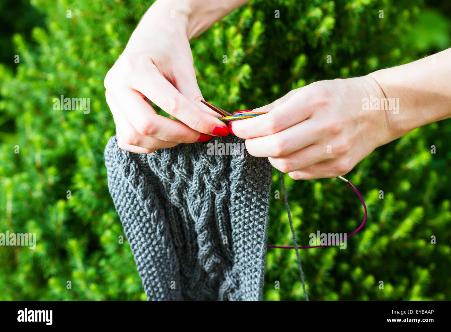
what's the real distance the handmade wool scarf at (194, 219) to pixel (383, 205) 21.8 centimetres
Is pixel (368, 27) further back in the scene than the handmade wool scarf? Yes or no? yes
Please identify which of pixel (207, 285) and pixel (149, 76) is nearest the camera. pixel (149, 76)
